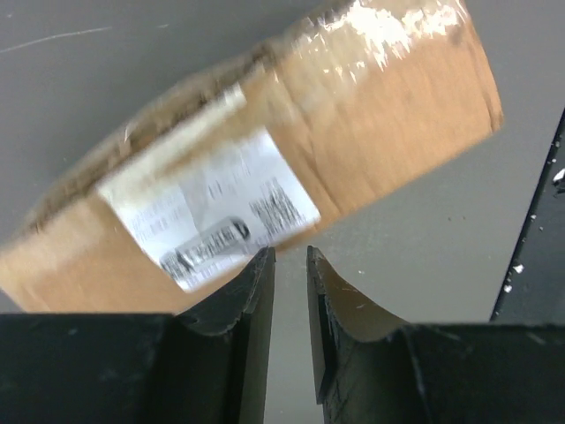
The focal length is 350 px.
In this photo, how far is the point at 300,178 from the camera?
0.138m

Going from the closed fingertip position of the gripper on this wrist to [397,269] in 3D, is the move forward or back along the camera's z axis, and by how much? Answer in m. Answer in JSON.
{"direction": "forward", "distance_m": 0.094}

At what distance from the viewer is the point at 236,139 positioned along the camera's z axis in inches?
5.20

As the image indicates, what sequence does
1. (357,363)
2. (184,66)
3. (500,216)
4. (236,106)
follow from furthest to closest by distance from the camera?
(500,216)
(184,66)
(236,106)
(357,363)

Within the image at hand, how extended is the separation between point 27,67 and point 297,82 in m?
0.177

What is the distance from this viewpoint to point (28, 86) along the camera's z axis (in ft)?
0.668

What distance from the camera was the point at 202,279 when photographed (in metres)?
0.154

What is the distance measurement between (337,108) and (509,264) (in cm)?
19.1

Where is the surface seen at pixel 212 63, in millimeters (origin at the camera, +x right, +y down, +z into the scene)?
(-43, -85, 196)

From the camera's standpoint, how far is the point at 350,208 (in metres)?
0.144

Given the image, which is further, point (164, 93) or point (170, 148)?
point (164, 93)

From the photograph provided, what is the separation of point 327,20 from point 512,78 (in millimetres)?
138

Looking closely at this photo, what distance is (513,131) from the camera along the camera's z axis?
20.5 cm

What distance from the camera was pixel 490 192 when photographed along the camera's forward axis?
220mm

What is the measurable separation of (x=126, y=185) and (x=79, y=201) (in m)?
0.022

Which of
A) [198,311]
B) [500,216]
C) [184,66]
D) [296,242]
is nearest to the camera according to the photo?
[198,311]

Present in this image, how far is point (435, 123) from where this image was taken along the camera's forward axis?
131 millimetres

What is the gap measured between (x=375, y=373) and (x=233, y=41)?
0.196 meters

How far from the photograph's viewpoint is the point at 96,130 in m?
0.212

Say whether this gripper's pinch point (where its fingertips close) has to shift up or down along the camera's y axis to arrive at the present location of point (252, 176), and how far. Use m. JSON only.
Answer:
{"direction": "up", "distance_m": 0.034}

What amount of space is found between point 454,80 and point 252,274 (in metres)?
0.100

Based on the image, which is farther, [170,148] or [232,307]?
[170,148]

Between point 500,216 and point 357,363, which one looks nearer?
point 357,363

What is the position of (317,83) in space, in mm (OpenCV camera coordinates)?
(11, -47, 124)

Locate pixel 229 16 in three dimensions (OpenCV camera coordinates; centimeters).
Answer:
(-3.1, -10.7, 18.7)

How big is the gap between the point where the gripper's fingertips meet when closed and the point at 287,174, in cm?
3.6

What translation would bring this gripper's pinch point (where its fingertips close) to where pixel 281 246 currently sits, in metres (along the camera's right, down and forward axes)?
(-0.003, -0.005, 0.000)
